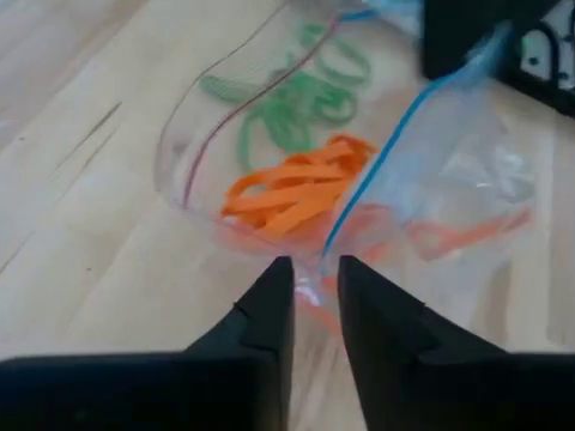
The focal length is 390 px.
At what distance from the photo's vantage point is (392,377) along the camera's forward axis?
0.072 meters

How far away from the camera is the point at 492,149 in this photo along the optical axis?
1.048 ft

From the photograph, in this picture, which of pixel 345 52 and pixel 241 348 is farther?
pixel 345 52

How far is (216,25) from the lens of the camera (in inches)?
12.01

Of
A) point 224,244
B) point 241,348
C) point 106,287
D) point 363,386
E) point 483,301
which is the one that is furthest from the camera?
point 483,301

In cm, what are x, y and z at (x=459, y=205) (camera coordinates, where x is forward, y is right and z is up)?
(28.5, 12.5, 0.7)

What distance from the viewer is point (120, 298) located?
7.98 inches

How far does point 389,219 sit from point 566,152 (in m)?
0.198

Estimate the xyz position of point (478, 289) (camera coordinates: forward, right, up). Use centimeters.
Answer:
(25.8, 12.6, -4.9)

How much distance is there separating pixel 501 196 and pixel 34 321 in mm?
314

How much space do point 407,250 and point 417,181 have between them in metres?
0.057

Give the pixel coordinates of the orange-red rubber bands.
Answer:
(291, 190)

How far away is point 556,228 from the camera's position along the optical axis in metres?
0.298

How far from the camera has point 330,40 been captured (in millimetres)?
329

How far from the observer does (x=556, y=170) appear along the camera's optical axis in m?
0.326

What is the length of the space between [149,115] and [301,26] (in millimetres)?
157

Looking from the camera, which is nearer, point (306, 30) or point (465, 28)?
point (465, 28)

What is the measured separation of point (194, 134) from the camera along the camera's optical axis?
0.257m
